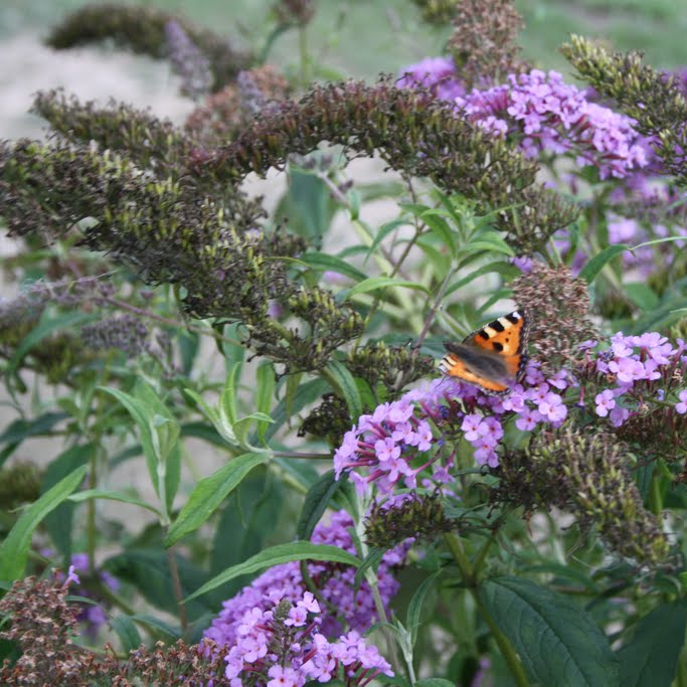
object width the purple flower cluster near (434,405)	4.3 cm
required jaw opening for the dried flower head near (586,488)	3.4 cm
